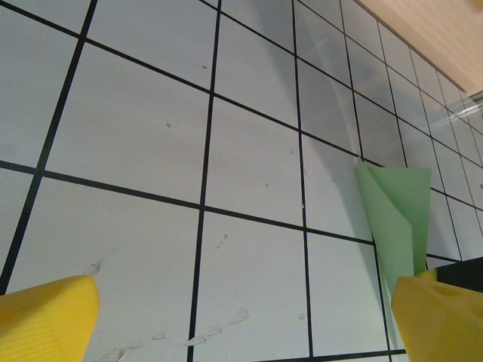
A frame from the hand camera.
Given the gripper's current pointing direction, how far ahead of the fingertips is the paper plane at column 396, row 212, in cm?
17.0 centimetres.
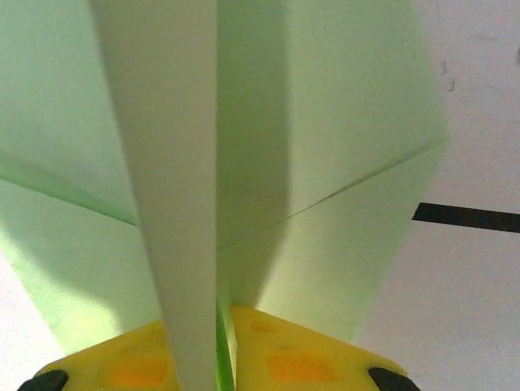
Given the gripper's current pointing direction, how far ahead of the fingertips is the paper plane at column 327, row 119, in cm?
0.7 centimetres.
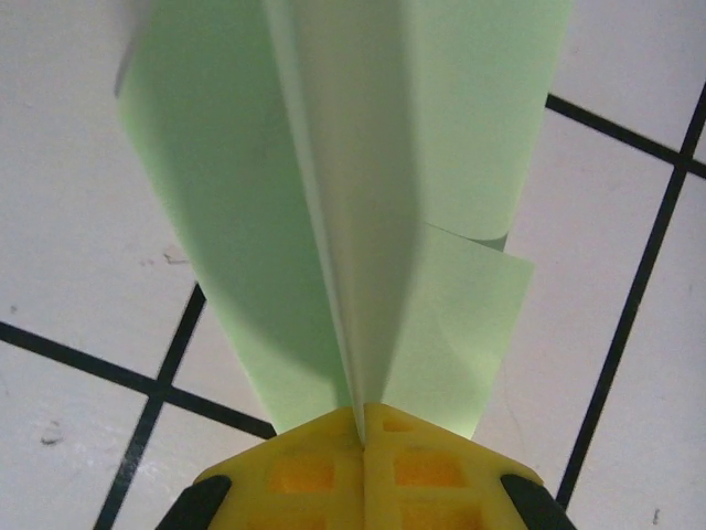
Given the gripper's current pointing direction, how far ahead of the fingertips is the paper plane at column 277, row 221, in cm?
2.7 centimetres.
